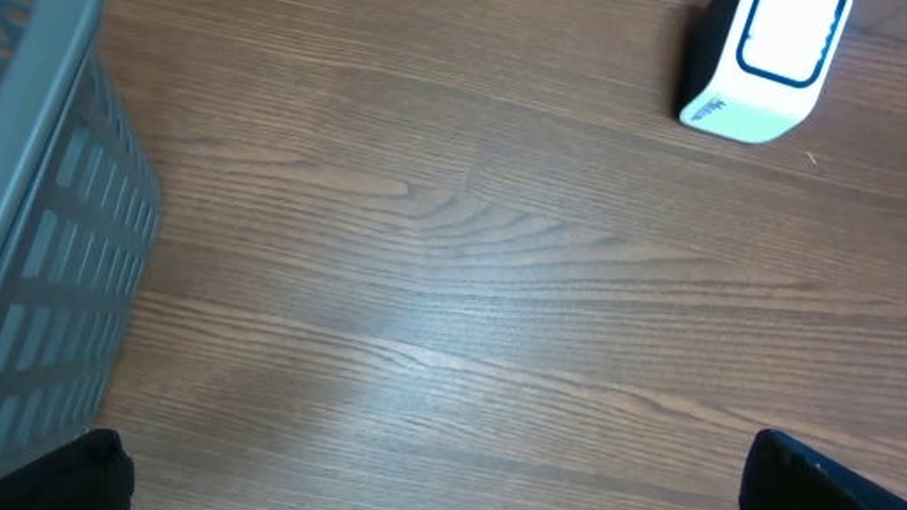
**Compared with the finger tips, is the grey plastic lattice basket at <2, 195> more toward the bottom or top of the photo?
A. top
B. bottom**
A

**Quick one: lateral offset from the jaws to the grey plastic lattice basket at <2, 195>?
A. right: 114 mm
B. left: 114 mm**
B

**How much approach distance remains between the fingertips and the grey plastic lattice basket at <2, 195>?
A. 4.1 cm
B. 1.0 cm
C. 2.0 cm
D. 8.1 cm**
D

